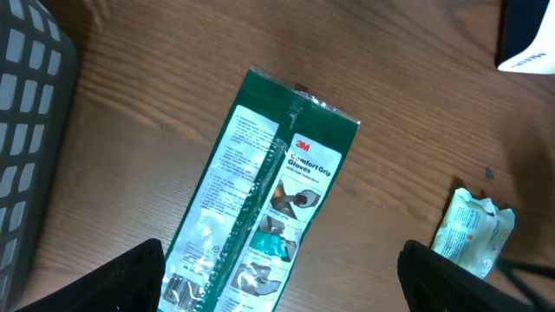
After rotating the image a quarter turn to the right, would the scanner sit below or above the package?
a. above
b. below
b. below
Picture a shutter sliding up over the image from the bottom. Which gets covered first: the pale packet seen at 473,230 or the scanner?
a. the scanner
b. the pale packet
b. the pale packet
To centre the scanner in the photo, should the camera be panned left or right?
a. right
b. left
a. right
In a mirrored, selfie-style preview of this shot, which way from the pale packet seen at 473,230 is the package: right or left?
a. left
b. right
b. right
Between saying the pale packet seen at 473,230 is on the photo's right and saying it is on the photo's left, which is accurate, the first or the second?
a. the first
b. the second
a. the first
